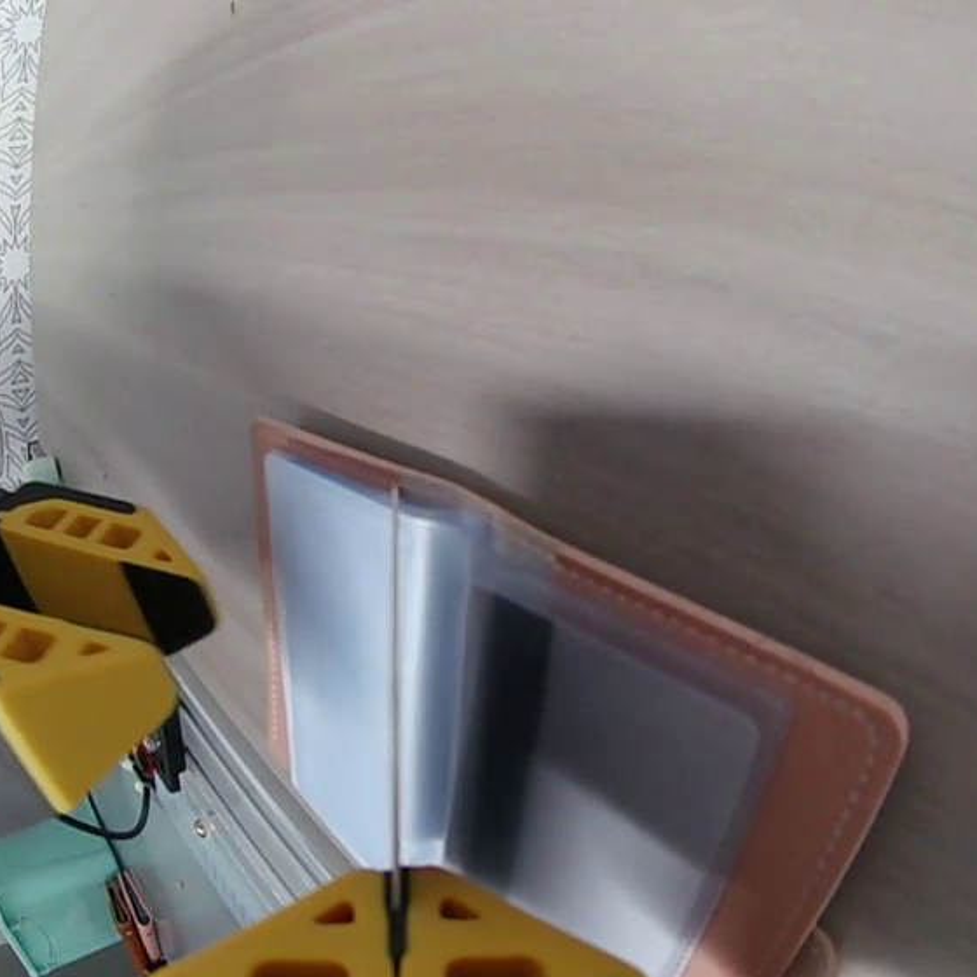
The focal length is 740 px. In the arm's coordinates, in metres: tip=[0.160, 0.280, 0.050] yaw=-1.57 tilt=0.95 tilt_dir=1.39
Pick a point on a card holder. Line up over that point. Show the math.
Card holder: pixel (501, 709)
Spot straight below the gripper: (590, 811)
Error right in the image ≈ -0.021 m
Error up in the image ≈ 0.009 m
Image right, in the arm's axes = (cos(yaw), sin(yaw)) = (cos(-1.57), sin(-1.57)) = (0.001, -1.000)
Image up, in the arm's axes = (-sin(yaw), cos(yaw)) = (1.000, 0.001)
Move = error right * image right + error up * image up = -0.021 * (0.001, -1.000) + 0.009 * (1.000, 0.001) = (0.009, 0.021) m
Goal = tip + move = (0.160, 0.280) + (0.009, 0.021) = (0.169, 0.301) m
Distance to move = sqrt(0.009^2 + 0.021^2) = 0.023 m
Already lined up (within 0.02 m)? 0.023 >= 0.02, so no
